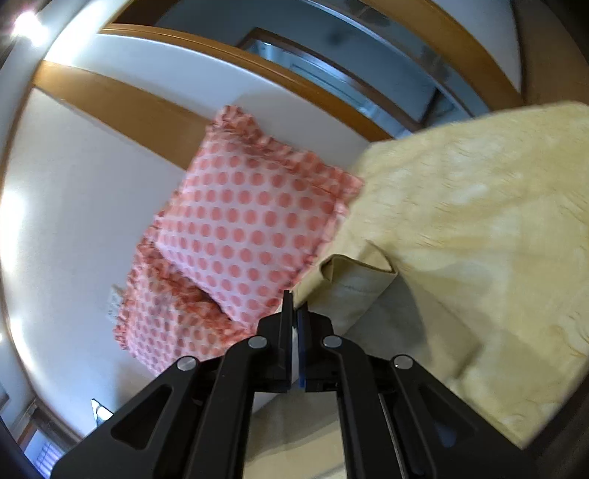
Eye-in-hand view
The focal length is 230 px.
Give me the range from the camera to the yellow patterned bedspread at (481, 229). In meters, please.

Estimated at 0.118 m.

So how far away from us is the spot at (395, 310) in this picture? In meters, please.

0.165 m.

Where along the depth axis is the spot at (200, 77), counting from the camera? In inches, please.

It's roughly 20.6 in from the lens.

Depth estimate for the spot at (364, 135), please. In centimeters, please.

It's 58.5 cm away.

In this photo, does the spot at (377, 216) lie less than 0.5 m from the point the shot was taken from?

yes

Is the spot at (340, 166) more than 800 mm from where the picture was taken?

no

